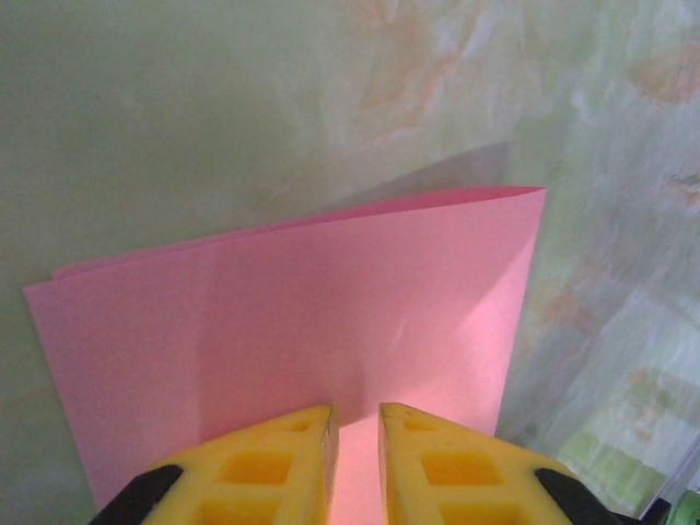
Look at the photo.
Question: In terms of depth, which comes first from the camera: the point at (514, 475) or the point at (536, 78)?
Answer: the point at (514, 475)

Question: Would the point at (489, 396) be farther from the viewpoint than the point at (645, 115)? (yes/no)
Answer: no

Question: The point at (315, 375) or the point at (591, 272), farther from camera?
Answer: the point at (591, 272)

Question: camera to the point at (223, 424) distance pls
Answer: 7.5 cm

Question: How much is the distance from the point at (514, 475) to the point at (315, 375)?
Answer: 3.9 cm

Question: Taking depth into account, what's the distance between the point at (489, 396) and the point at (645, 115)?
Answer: 11.6 cm

